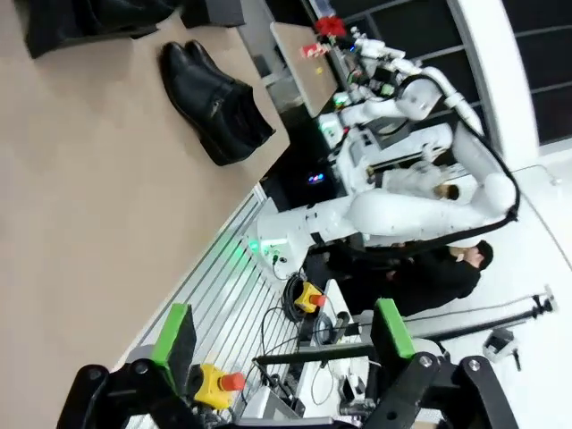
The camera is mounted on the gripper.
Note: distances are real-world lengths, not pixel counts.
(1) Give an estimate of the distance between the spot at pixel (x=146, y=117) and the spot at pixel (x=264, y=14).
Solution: ~394.4 centimeters
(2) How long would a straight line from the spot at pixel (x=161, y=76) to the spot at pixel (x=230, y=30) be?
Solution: ~42.0 centimeters
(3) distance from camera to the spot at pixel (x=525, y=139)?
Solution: ~337.7 centimeters
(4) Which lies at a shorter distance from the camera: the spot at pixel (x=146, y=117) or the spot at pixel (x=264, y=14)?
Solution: the spot at pixel (x=146, y=117)
